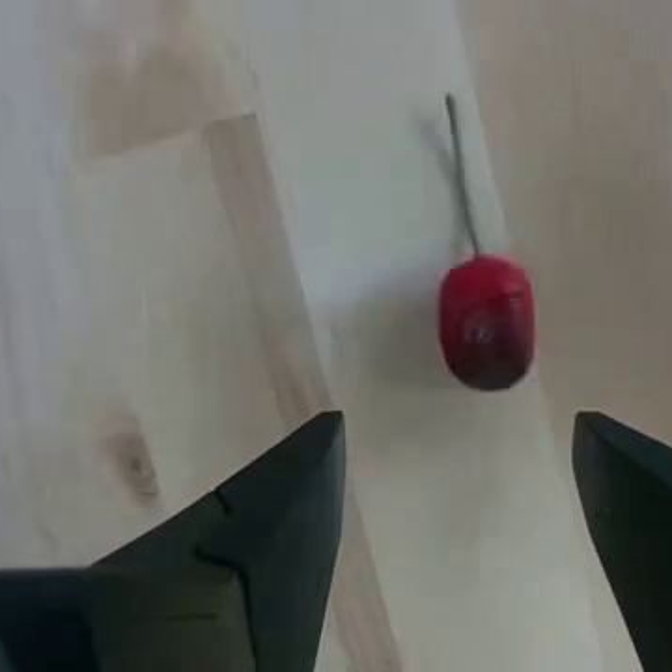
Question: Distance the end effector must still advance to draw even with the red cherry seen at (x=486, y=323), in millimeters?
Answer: Around 8 mm

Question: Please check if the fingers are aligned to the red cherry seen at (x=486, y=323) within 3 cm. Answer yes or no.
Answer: Yes

